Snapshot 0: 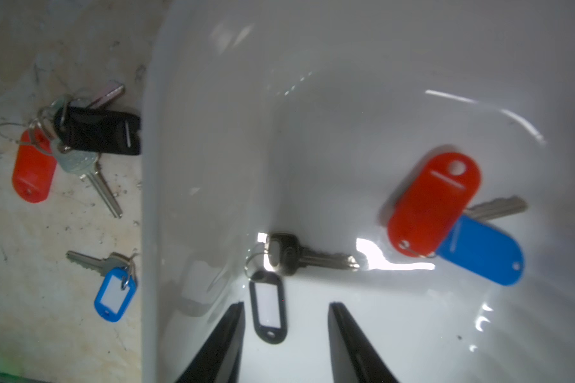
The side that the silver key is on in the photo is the left.
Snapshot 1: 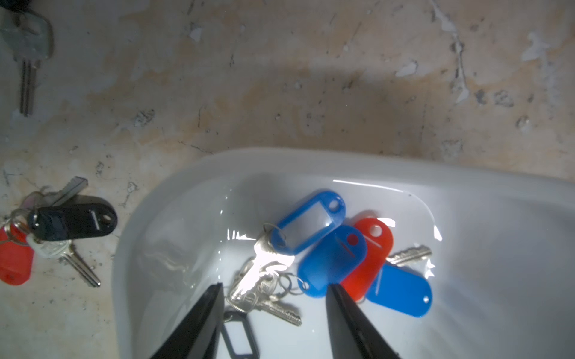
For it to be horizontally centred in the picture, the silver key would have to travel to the left.
